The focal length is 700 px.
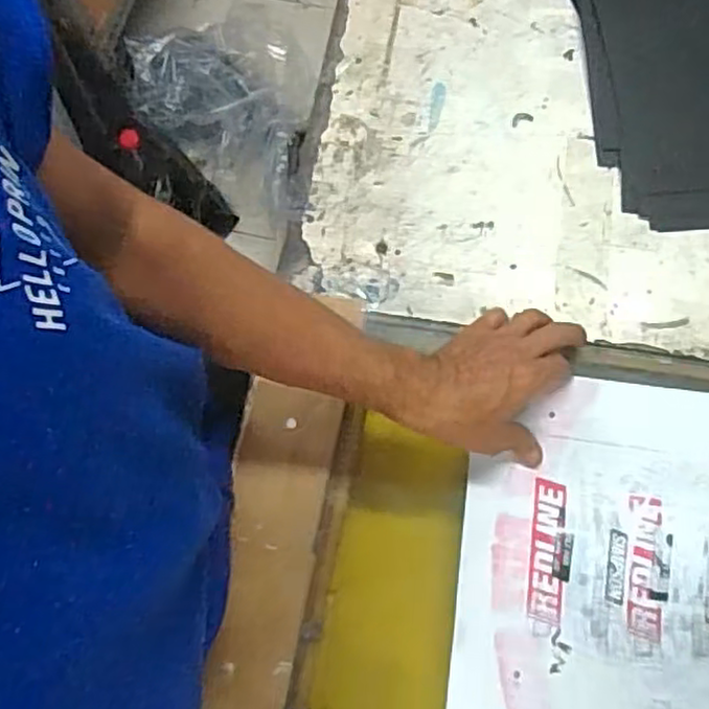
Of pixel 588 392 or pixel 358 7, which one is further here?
pixel 358 7

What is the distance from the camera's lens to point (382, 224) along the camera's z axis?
2.049ft

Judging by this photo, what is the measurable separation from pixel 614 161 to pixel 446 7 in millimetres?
233

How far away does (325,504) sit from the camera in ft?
1.882

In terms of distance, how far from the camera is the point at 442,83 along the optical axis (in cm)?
64.7

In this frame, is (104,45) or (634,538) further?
(104,45)

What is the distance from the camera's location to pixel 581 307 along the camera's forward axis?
1.945 ft

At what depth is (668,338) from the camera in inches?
22.88

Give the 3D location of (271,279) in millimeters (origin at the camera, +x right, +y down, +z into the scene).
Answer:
(-53, -50, 460)

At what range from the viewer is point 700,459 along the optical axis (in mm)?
554

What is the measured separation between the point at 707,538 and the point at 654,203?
0.282m

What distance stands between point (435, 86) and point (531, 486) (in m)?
0.376

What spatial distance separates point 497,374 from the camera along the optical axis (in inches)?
20.08

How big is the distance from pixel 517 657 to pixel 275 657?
175 mm

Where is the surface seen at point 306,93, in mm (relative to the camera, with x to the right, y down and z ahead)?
(-108, -589, 1535)

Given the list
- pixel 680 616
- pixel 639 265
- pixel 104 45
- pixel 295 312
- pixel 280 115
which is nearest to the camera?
pixel 295 312

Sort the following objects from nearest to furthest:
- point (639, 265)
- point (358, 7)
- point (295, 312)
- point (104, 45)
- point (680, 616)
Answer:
point (295, 312), point (680, 616), point (639, 265), point (358, 7), point (104, 45)

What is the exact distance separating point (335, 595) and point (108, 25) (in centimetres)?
102.2

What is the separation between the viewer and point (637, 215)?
23.84 inches

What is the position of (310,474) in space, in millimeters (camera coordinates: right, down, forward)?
(-33, 91, 579)

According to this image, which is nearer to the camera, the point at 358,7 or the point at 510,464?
the point at 510,464

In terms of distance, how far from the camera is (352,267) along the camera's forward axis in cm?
61.6

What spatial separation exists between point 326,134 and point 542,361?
0.294 metres
